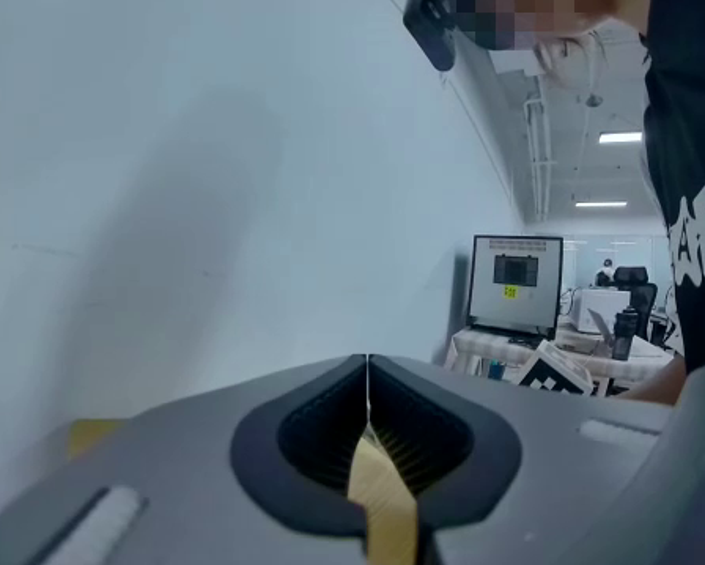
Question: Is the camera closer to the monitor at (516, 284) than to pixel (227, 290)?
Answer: nope

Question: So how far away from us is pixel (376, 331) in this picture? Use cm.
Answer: 73.4 cm

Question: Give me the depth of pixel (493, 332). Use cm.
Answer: 100.9 cm

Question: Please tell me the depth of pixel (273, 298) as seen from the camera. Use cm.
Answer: 46.5 cm

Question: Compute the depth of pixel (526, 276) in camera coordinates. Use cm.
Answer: 91.2 cm

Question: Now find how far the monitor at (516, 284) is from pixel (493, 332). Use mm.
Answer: 250 mm

